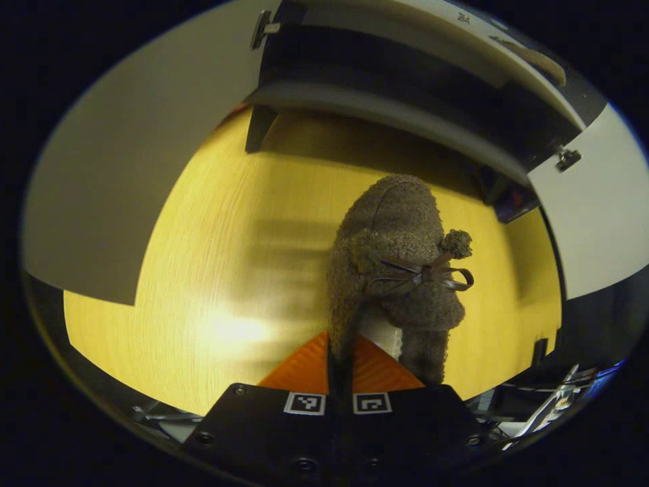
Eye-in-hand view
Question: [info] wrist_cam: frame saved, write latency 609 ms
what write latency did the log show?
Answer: the log showed a write latency of 609 ms.

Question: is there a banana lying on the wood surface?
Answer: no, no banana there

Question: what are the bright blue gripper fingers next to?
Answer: they're orange, not blue, and they're by a fuzzy brown thing

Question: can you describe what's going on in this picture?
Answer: a fisheye camera looks down at a gripper with orange fingers and square black-and-white markers. a fuzzy brown plush-like thing with a ribbon bow is right by the fingers, over a yellow wood-grain surface. there are pale panels on both sides and dark edges around the view.

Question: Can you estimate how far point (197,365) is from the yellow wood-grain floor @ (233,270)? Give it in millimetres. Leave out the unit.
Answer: 108

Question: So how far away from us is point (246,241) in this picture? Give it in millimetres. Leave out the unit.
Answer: 191

